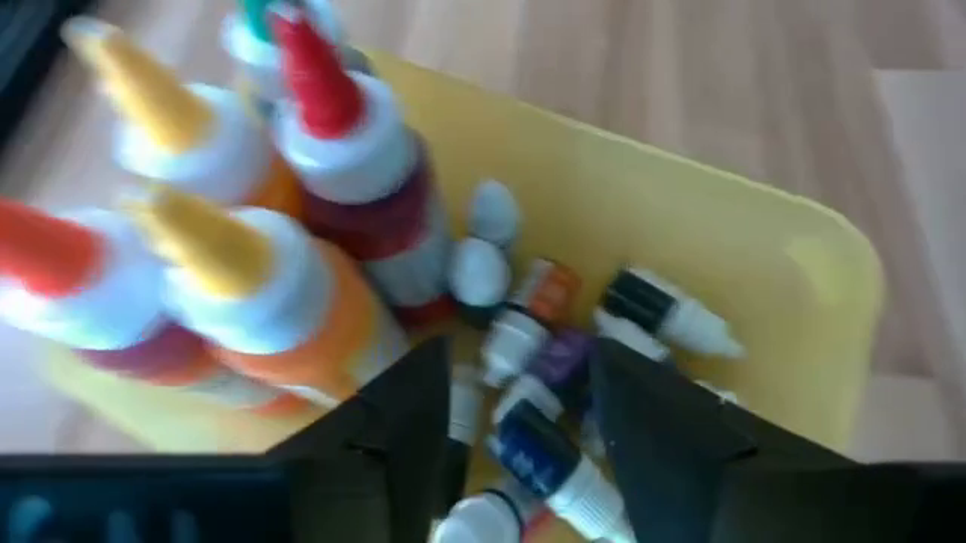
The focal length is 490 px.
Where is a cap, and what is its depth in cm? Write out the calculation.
Position in the image: (156, 103)
Endpoints: (113, 102), (155, 59)
Apparent span = sqrt((155 - 113)^2 + (102 - 59)^2) = 60 px
True span ≈ 1.3 cm
Depth = focal length * true span / apparent span = 490 * 1.3 / 60 = 10.6 cm
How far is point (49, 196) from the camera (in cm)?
22.5
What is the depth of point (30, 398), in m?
0.185
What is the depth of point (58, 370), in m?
0.190
